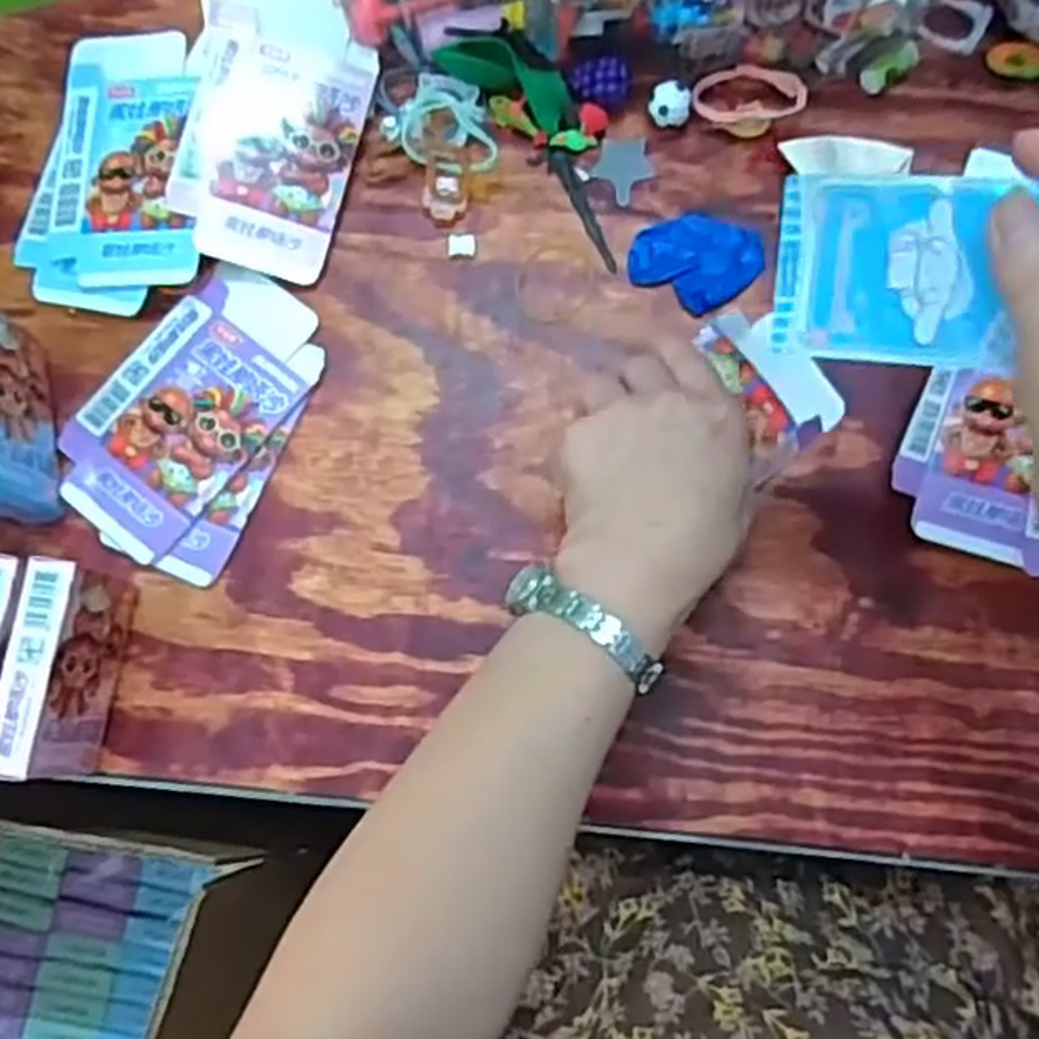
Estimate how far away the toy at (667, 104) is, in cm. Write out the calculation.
Endpoints: (669, 80), (669, 128)
Physical size ≈ 2.5 cm
Apparent size = 128 - 80 = 48 px
Focal length ≈ 1040 px
Depth = focal length · physical size / apparent size = 1040 · 2.5 / 48 = 54.2 cm
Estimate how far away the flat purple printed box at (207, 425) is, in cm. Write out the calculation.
Endpoints: (256, 274), (118, 552)
Physical size ≈ 15.6 cm
Apparent size = √((256 - 118)² + (552 - 274)²) = 310 px
Depth = focal length · physical size / apparent size = 1040 · 15.6 / 310 = 52.3 cm
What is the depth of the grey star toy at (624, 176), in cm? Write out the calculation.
Endpoints: (642, 139), (621, 207)
Physical size ≈ 3.8 cm
Apparent size = √((642 - 621)² + (207 - 139)²) = 71 px
Depth = focal length · physical size / apparent size = 1040 · 3.8 / 71 = 55.7 cm
